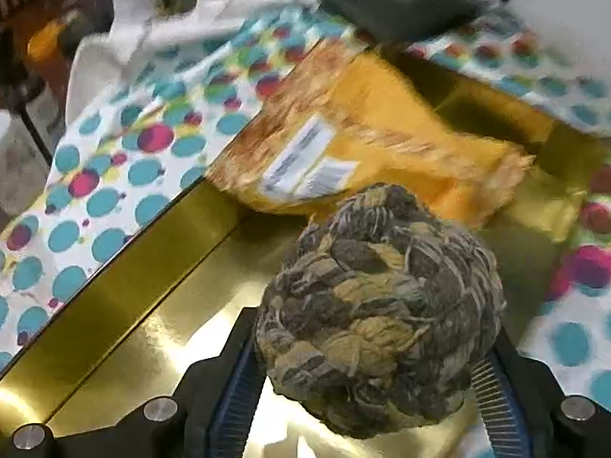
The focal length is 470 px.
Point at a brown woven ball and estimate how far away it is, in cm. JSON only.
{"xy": [378, 313], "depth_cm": 8.1}
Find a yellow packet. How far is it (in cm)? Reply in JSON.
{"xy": [345, 125], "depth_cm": 23.0}
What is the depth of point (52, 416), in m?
0.176
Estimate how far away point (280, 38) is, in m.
0.361
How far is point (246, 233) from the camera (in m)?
0.248
